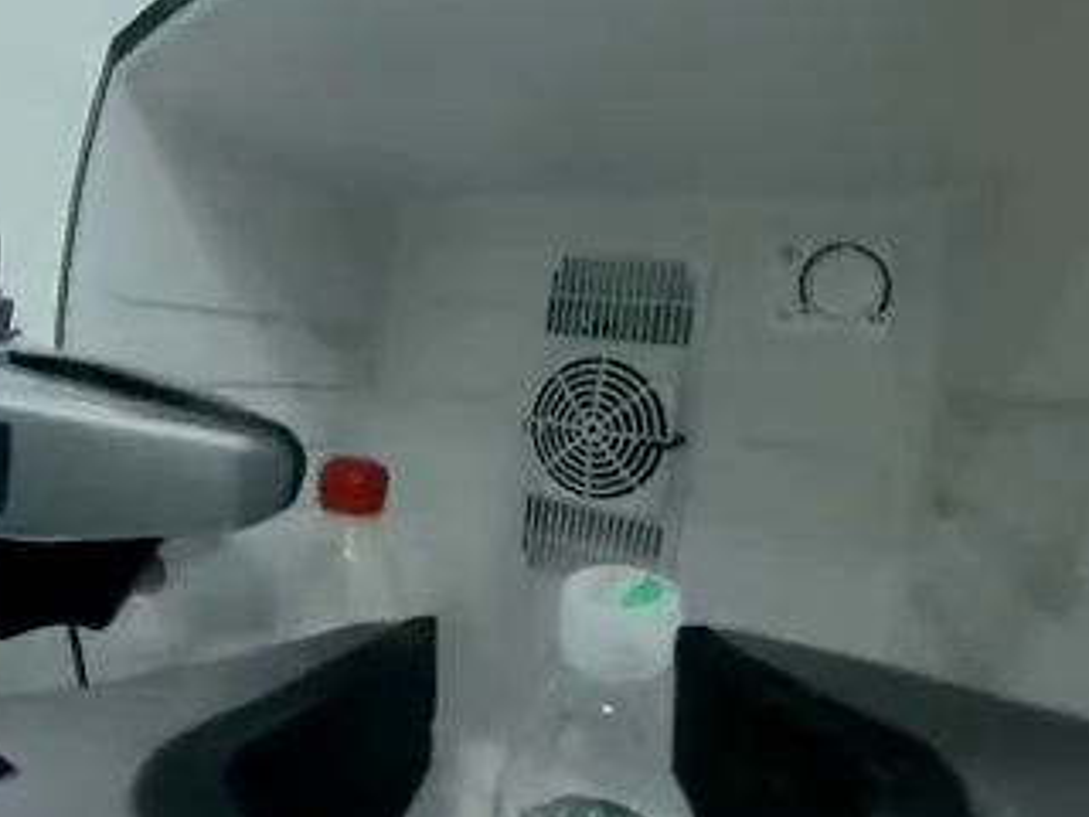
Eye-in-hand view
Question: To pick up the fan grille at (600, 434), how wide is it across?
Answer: 3.2 inches

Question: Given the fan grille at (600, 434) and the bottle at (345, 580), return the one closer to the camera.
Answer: the bottle

